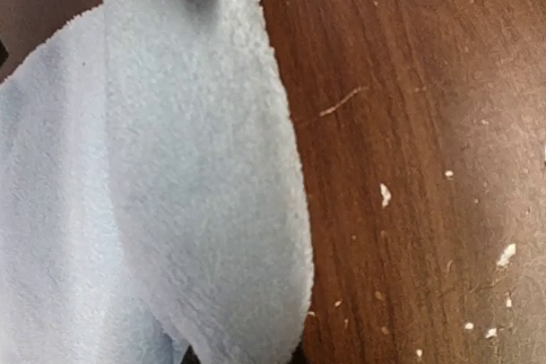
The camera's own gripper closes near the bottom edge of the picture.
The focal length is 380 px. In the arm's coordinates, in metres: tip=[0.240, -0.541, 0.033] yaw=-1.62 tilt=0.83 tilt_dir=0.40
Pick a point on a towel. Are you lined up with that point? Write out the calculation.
Towel: at (147, 219)
Spot straight below the gripper: (273, 336)
Gap right in the picture ≈ -0.010 m
Gap up in the picture ≈ 0.033 m
Picture right, in the arm's axes = (cos(yaw), sin(yaw)) = (cos(-1.62), sin(-1.62)) = (-0.049, -0.999)
Picture up, in the arm's axes = (-sin(yaw), cos(yaw)) = (0.999, -0.049)
Move = gap right × picture right + gap up × picture up = -0.010 × (-0.049, -0.999) + 0.033 × (0.999, -0.049) = (0.033, 0.008) m
Goal = tip + move = (0.240, -0.541) + (0.033, 0.008) = (0.273, -0.533) m
Distance to move = √(0.033² + 0.008²) = 0.034 m
Lined up (within 0.02 m)? 0.034 ≥ 0.02, so no
